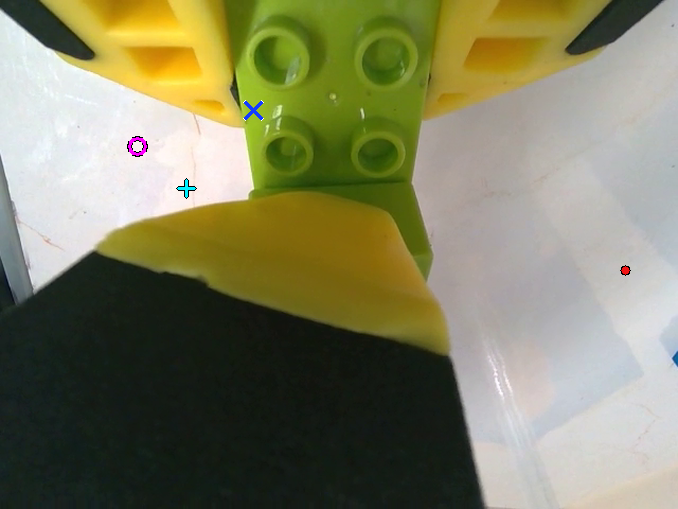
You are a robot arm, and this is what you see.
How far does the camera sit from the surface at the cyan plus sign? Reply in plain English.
Around 0.207 m.
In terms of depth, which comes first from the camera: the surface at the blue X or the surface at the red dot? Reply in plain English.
The surface at the blue X, I think.
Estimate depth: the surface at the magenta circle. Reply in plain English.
Maybe 0.190 m.
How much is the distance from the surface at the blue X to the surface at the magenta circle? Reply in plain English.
Best guess: 0.145 m.
